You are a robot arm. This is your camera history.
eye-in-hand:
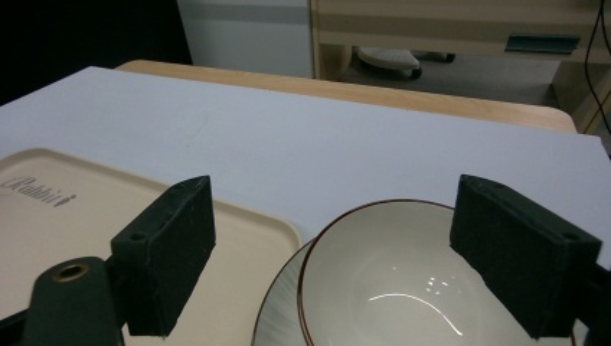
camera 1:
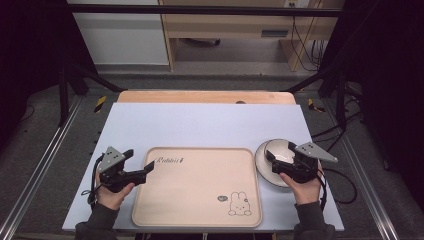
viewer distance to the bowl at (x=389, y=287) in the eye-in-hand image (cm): 20
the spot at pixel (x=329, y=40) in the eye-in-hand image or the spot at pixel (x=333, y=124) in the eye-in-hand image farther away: spot at pixel (x=329, y=40) in the eye-in-hand image
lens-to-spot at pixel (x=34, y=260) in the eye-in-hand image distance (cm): 25
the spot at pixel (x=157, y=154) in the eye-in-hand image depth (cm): 36
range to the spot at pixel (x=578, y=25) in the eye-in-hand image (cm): 104
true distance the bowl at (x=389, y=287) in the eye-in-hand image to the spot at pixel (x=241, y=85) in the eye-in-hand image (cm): 43
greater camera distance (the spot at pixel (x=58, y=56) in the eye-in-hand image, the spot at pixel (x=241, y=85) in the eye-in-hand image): spot at pixel (x=58, y=56) in the eye-in-hand image
